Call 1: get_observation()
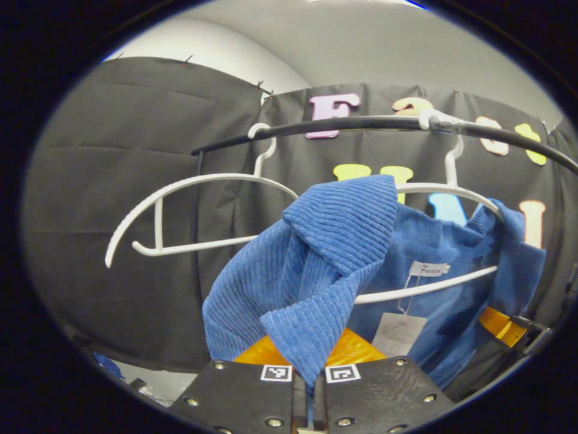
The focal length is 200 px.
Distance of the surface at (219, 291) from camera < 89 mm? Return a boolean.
False
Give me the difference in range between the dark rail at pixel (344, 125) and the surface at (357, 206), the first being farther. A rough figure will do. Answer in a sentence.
The depth gap between the surface at (357, 206) and the farther dark rail at pixel (344, 125) is 114 mm.
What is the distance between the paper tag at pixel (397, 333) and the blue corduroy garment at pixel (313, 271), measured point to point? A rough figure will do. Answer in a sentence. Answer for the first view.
Going straight from the paper tag at pixel (397, 333) to the blue corduroy garment at pixel (313, 271) covers 151 mm.
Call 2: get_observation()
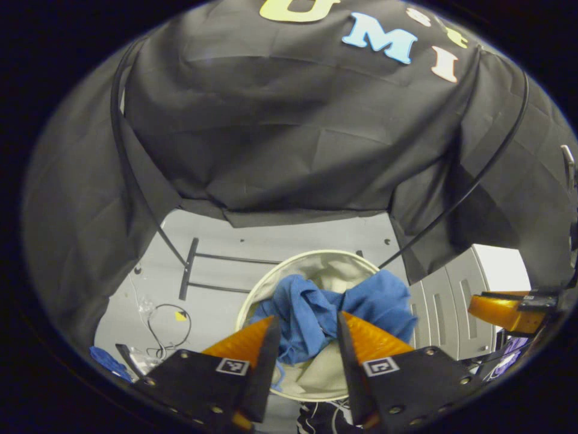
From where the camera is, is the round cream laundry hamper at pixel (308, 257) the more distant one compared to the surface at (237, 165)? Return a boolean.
False
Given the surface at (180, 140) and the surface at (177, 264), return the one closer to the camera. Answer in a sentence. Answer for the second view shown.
Comparing how far the surface at (180, 140) and the surface at (177, 264) are from the camera, the nearer is the surface at (180, 140).
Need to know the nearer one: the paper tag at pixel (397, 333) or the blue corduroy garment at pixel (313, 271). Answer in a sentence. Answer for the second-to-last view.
Between the paper tag at pixel (397, 333) and the blue corduroy garment at pixel (313, 271), the lens is nearest to the blue corduroy garment.
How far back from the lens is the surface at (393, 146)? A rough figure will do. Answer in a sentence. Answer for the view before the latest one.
Seen from the camera, the surface at (393, 146) lies at a depth of 764 mm.
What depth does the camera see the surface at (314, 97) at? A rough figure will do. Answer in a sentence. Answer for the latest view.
Along the camera's viewing axis, the surface at (314, 97) is 590 mm out.
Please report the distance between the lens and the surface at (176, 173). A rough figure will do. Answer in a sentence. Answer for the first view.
Along the camera's viewing axis, the surface at (176, 173) is 819 mm out.
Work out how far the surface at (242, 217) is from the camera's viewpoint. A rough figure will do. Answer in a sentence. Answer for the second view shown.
The distance between the lens and the surface at (242, 217) is 931 mm.
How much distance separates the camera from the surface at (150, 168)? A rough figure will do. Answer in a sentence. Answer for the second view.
The surface at (150, 168) has a depth from the camera of 619 mm.
